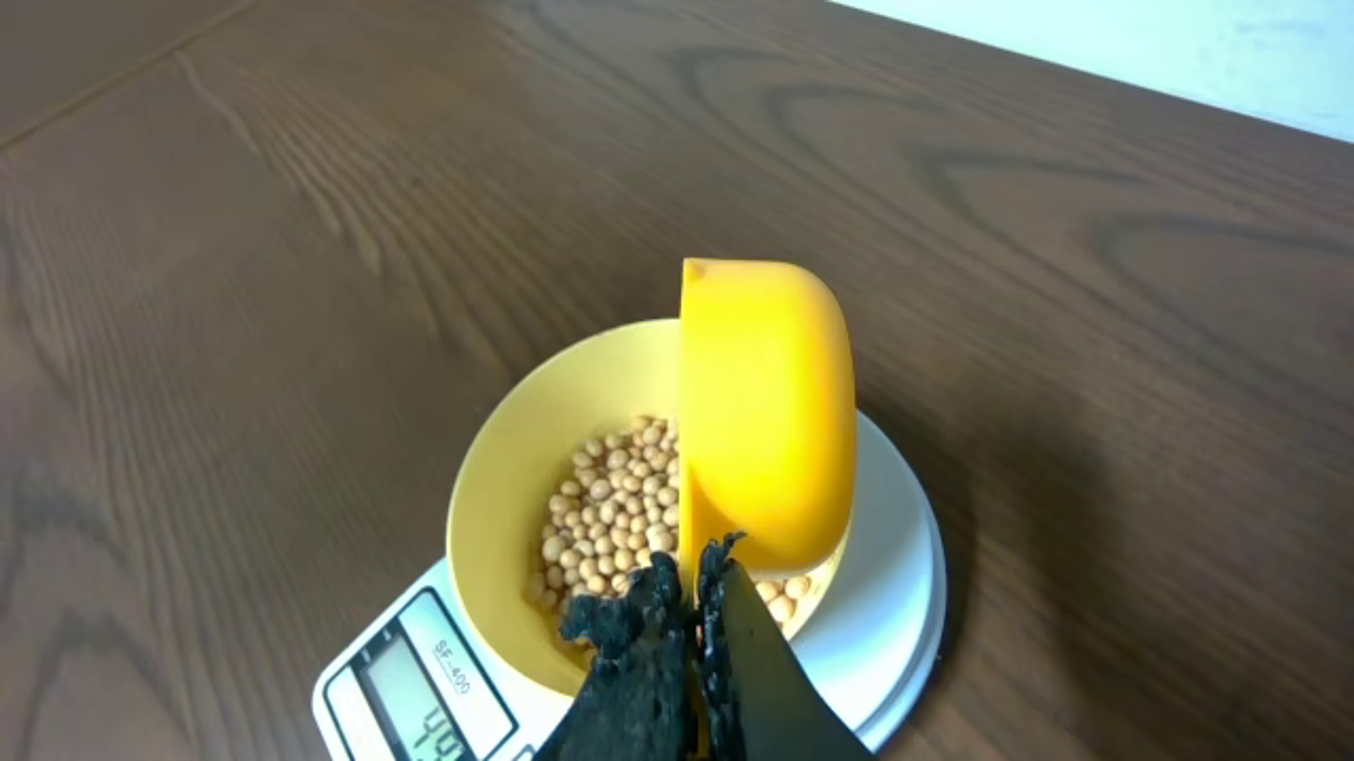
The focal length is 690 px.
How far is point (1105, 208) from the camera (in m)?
0.320
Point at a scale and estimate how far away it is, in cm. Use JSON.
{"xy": [419, 698], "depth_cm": 24.2}
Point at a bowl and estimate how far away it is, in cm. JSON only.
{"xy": [608, 381], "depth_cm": 24.1}
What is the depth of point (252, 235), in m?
0.469
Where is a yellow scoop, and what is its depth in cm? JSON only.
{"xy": [769, 379], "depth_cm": 11.0}
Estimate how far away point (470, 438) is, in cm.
32.7
